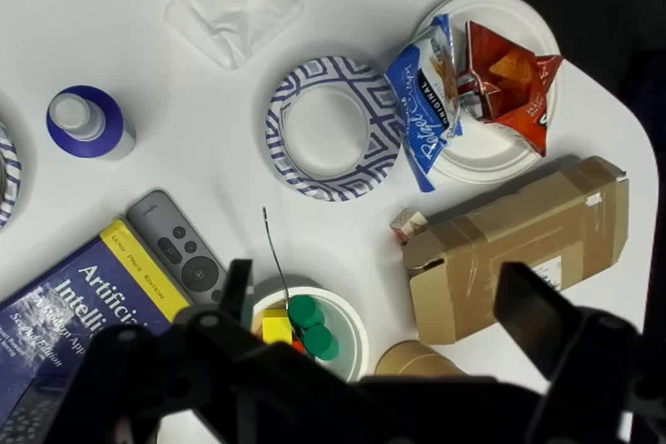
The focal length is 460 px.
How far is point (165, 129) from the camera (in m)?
0.47
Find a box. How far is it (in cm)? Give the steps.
Pixel: (550, 227)
Edges: (412, 296), (627, 204)
Size in pixels = √((627 − 412)² + (296 − 204)²) = 234 px
Actual size ≈ 28.2 cm
Distance = focal length × actual size / size in pixels = 460 × 28.2 / 234 = 55.4 cm
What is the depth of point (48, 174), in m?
0.45
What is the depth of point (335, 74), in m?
0.48
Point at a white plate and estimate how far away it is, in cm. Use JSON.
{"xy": [487, 157], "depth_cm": 56.3}
